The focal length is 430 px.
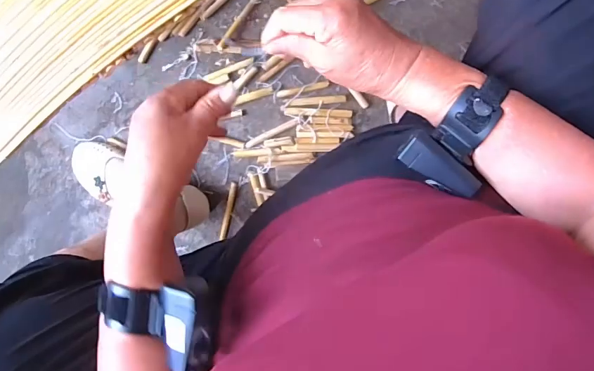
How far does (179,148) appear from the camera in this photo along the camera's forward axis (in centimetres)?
30.7

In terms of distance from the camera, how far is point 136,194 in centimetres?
29.3

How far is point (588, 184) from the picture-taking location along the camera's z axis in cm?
27.2

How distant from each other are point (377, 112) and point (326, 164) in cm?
31.4

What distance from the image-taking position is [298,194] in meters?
0.377

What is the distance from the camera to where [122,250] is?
0.292 m

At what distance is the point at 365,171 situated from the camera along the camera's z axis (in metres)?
0.366

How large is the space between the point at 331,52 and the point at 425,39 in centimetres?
42.2

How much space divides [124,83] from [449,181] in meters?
0.542

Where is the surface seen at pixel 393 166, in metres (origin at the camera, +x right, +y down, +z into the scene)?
(0.080, -0.015, 0.354)

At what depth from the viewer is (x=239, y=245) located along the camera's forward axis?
1.261ft

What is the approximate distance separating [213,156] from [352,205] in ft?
1.286

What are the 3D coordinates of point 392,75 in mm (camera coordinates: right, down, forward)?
(72, -84, 317)

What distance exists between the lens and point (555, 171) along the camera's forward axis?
0.928 ft

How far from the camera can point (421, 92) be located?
318mm

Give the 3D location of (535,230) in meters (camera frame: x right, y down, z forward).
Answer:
(0.135, 0.027, 0.219)
